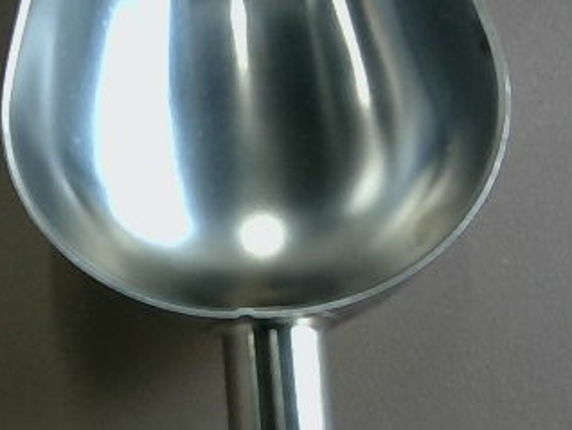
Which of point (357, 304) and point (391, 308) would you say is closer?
point (357, 304)

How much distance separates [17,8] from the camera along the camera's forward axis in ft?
0.672

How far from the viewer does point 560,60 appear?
207mm

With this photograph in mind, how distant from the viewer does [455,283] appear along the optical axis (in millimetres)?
195

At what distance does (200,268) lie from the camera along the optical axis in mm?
166

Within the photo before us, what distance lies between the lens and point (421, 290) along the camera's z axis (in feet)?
0.637

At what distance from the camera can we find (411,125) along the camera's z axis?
0.586 ft

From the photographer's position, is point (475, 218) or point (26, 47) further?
point (475, 218)

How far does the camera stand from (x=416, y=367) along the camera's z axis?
191mm

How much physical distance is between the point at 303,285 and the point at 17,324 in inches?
2.76

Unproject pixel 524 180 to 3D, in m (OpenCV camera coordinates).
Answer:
(0.056, -0.008, 0.201)

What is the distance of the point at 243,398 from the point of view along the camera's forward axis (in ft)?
0.484

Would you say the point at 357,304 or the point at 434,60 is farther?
the point at 434,60

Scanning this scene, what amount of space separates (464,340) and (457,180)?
1.71 inches

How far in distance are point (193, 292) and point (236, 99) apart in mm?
47

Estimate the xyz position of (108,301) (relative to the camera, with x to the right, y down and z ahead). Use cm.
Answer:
(-4.1, 2.0, 19.1)

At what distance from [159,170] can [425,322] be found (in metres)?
0.070

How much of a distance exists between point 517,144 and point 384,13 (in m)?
0.046

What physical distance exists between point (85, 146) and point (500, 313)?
10.0 centimetres

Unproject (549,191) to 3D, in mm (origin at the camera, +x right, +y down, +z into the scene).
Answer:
(61, -5, 200)

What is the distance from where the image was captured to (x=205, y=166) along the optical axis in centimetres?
17.7
